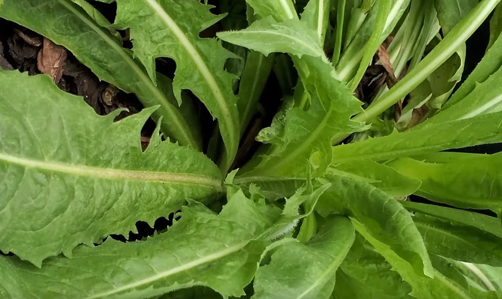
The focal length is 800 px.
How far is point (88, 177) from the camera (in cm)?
31.0
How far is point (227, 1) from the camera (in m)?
0.386
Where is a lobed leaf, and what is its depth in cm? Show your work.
Location: (379, 221)
Edge pixels: (319, 178), (433, 274)
Apparent size = sqrt((433 - 319)**2 + (274 - 178)**2) = 149 px
Actual size ~ 6.0 cm
Depth = focal length * actual size / apparent size = 800 * 6.0 / 149 = 32.2 cm
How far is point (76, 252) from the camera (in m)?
0.316
